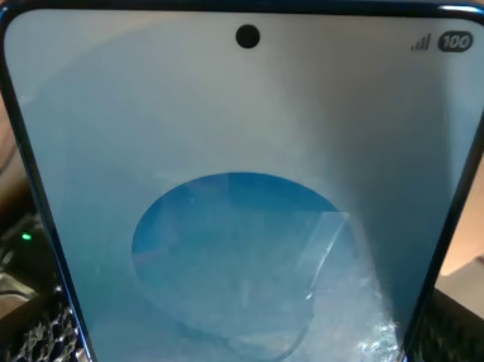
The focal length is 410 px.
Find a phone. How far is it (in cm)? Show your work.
Location: (253, 129)
Endpoints: (32, 187), (469, 187)
Span in the image = 469 - 32 = 437 px
Physical span: about 7.9 cm
Depth = focal length * physical span / span in the image = 410 * 7.9 / 437 = 7.4 cm
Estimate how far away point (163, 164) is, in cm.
7.2
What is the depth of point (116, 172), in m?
0.073
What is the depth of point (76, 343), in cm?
9.3
